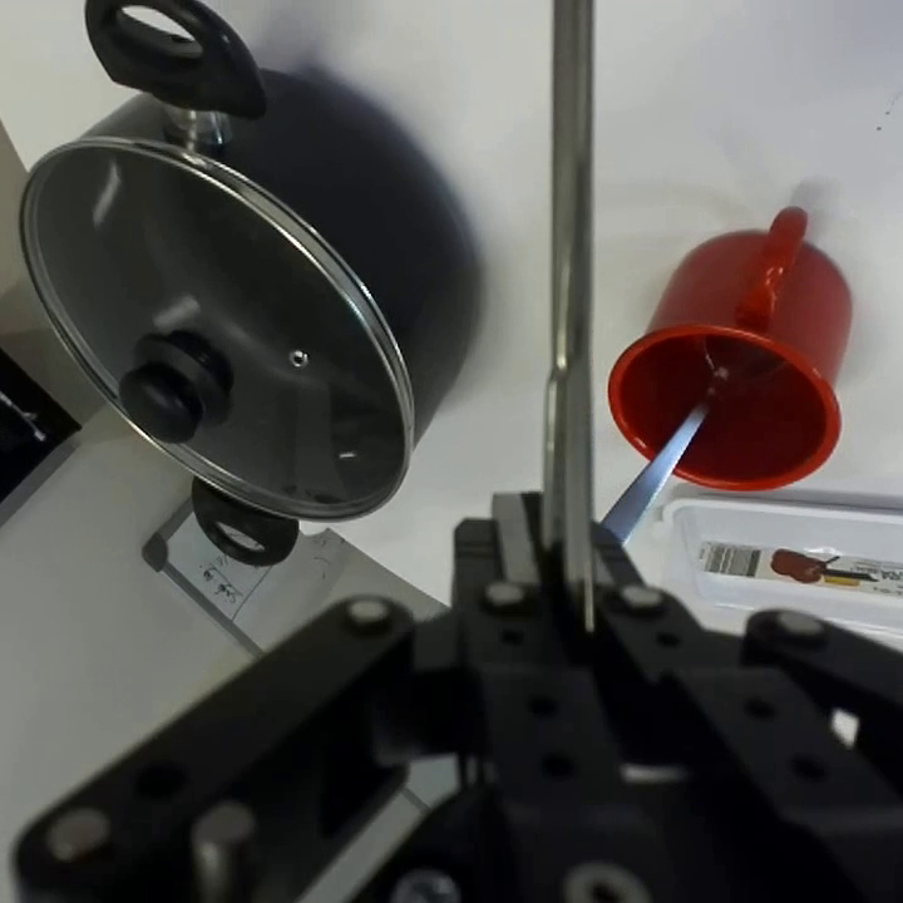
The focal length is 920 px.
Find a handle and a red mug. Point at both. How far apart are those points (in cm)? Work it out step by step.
Handle: at (193, 70), depth ≈ 36.0 cm
Red mug: at (756, 305), depth ≈ 35.6 cm
Gap across the image ≈ 23.7 cm
Depth gap = 36.0 − 35.6 = 0.4 cm
Total distance = √(gap across the image² + depth gap²) = √(23.7² + 0.4²) = 23.7 cm
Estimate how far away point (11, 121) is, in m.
0.602
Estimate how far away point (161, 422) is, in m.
0.454
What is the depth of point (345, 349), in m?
0.409
